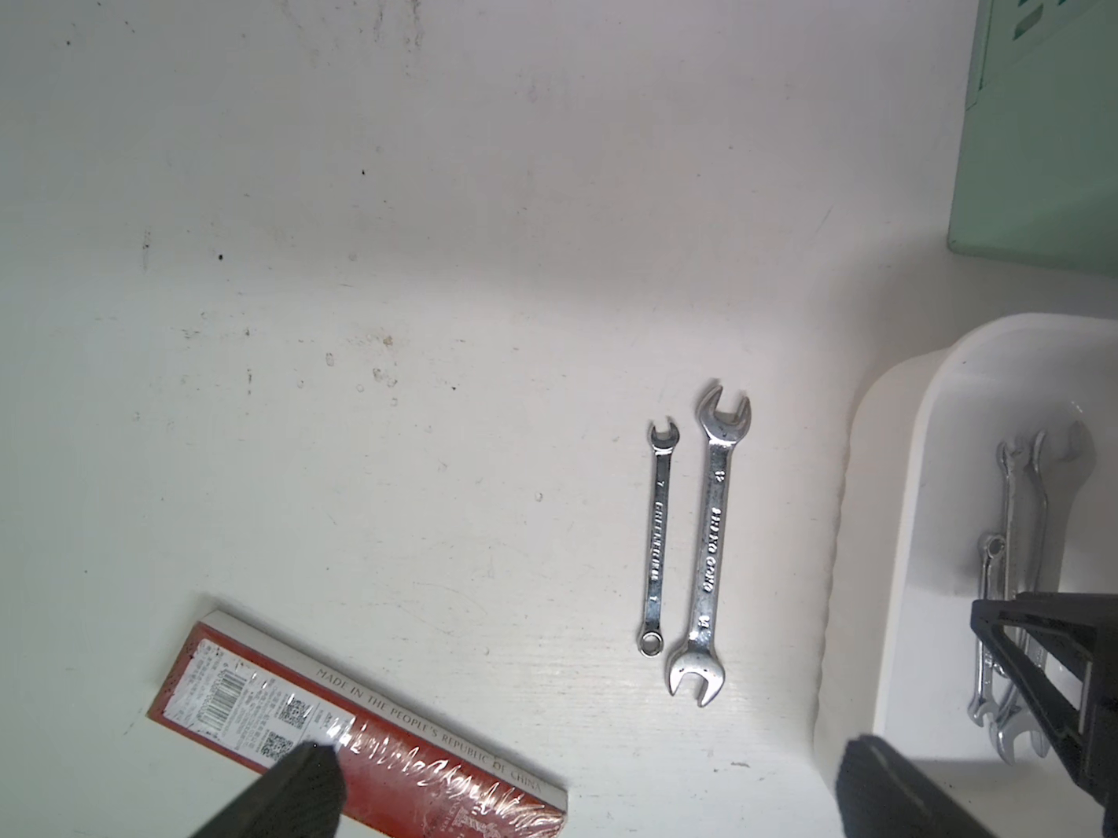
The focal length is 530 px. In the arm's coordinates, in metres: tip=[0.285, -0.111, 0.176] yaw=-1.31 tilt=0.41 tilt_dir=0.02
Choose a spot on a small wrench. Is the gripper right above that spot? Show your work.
Small wrench: pixel (662, 442)
Spot straight below the gripper: (561, 546)
Gap right in the picture ≈ 0.050 m
Gap up in the picture ≈ 0.049 m
Picture right, in the arm's axes = (cos(yaw), sin(yaw)) = (cos(-1.31), sin(-1.31)) = (0.258, -0.966)
Picture up, in the arm's axes = (-sin(yaw), cos(yaw)) = (0.966, 0.258)
Move = gap right × picture right + gap up × picture up = 0.050 × (0.258, -0.966) + 0.049 × (0.966, 0.258) = (0.060, -0.036) m
New position = tip + move = (0.285, -0.111) + (0.060, -0.036) = (0.345, -0.147) m
Length of the move = √(0.060² + (-0.036)²) = 0.070 m
Lined up (within 0.02 m)? 0.070 ≥ 0.02, so no
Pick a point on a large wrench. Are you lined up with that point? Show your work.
Large wrench: pixel (693, 659)
Spot straight below the gripper: (561, 546)
Gap right in the picture ≈ 0.067 m
Gap up in the picture ≈ -0.055 m
Picture right, in the arm's axes = (cos(yaw), sin(yaw)) = (cos(-1.31), sin(-1.31)) = (0.258, -0.966)
Picture up, in the arm's axes = (-sin(yaw), cos(yaw)) = (0.966, 0.258)
Move = gap right × picture right + gap up × picture up = 0.067 × (0.258, -0.966) + (-0.055) × (0.966, 0.258) = (-0.036, -0.079) m
New position = tip + move = (0.285, -0.111) + (-0.036, -0.079) = (0.249, -0.190) m
Length of the move = √((-0.036)² + (-0.079)²) = 0.087 m
Lined up (within 0.02 m)? 0.087 ≥ 0.02, so no
